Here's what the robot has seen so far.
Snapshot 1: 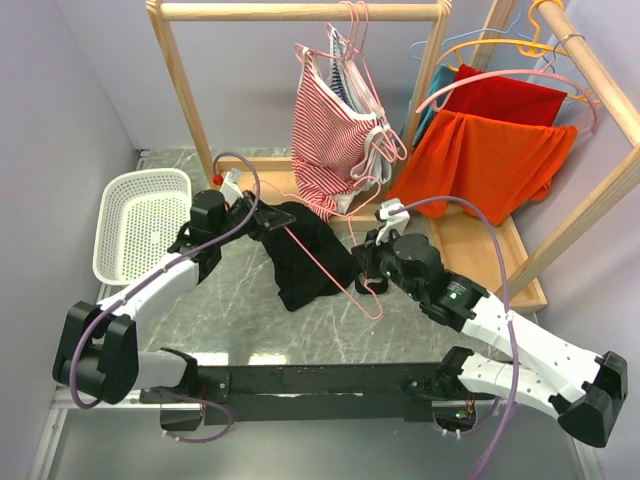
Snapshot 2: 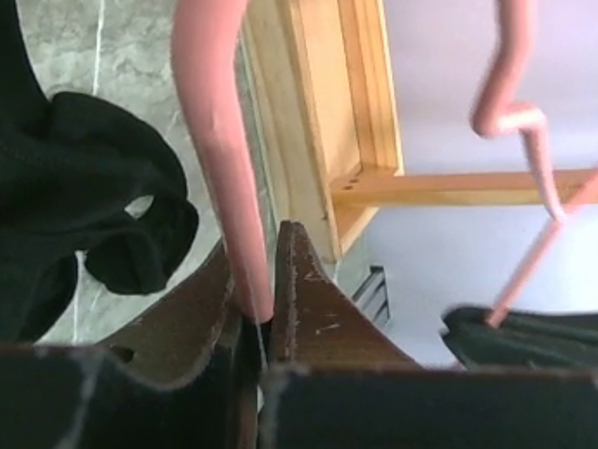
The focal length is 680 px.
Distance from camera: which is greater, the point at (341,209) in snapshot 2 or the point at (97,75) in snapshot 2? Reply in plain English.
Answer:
I think the point at (341,209) in snapshot 2.
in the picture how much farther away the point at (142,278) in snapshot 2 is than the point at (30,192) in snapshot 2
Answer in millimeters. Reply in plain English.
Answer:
Close to 73 millimeters.
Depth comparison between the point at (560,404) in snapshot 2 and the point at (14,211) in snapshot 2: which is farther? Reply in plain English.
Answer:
The farther one is the point at (14,211) in snapshot 2.
